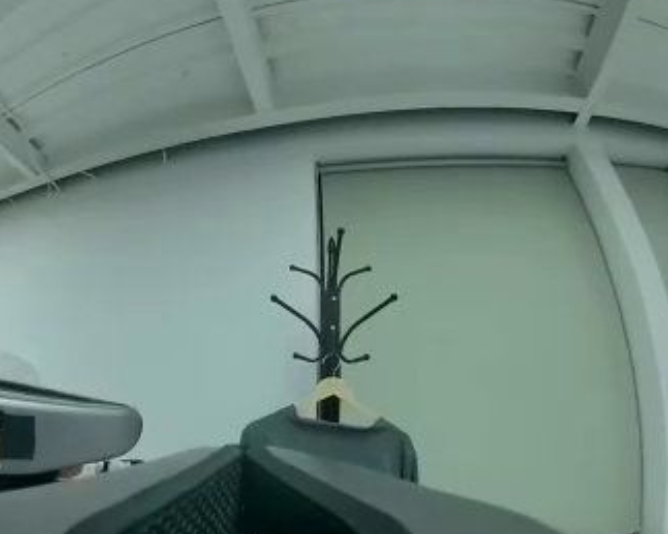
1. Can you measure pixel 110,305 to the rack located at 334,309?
That's roughly 1.37 m.
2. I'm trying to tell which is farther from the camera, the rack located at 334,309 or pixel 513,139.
Probably pixel 513,139.
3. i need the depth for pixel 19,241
I'd estimate 1.74 m.
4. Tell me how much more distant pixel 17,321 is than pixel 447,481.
My estimate is 0.31 m.
